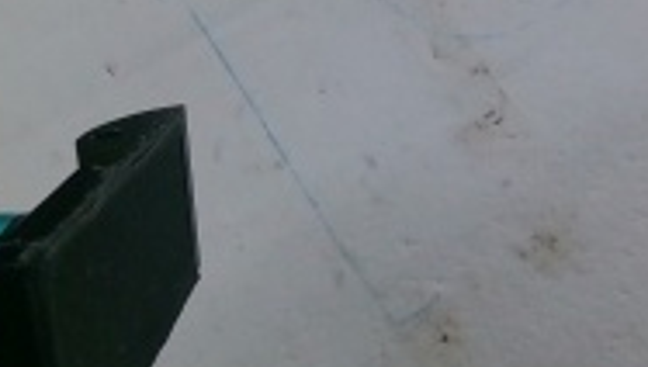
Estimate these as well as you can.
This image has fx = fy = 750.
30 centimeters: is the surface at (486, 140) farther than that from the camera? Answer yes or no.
no
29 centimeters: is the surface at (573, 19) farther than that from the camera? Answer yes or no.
no
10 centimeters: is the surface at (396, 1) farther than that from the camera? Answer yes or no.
yes
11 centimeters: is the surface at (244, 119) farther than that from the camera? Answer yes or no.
yes
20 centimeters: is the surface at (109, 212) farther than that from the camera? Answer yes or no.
no
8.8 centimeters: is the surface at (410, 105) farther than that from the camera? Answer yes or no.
yes
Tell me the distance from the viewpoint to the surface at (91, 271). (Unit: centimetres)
That's 7.9 centimeters.
